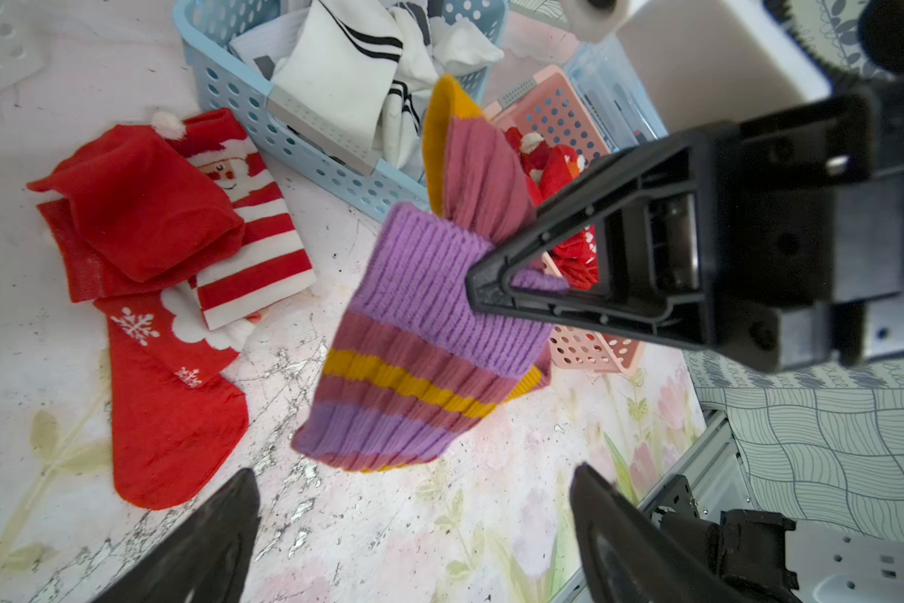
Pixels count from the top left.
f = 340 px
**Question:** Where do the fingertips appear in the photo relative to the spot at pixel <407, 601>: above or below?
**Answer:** Above

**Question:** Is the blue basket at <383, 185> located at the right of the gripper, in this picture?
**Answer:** No

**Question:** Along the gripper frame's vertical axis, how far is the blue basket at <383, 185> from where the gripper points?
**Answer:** Up: 1.5 inches

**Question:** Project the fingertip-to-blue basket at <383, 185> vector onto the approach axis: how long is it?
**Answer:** 8.7 inches

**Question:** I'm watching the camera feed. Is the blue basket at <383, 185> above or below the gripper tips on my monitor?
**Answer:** Above

